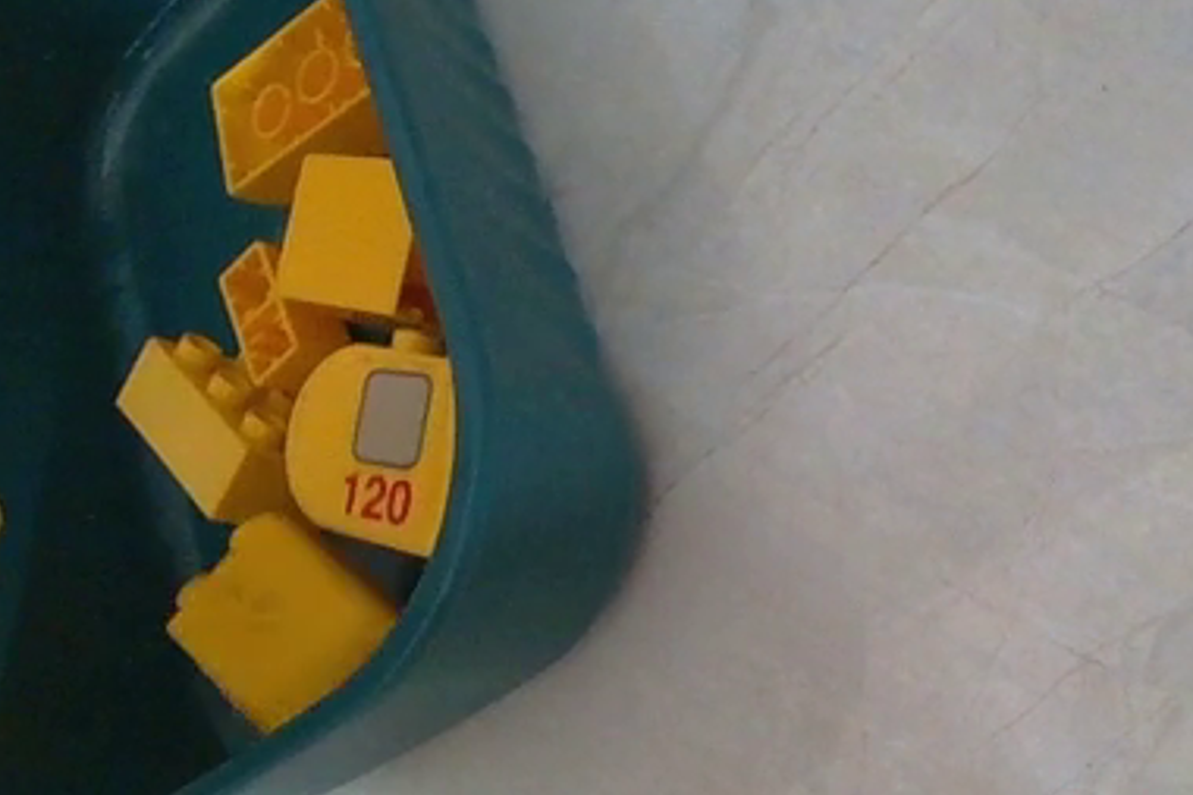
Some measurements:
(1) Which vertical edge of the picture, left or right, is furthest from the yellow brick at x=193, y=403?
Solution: right
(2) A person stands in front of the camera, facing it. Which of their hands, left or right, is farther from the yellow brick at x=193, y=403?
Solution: left
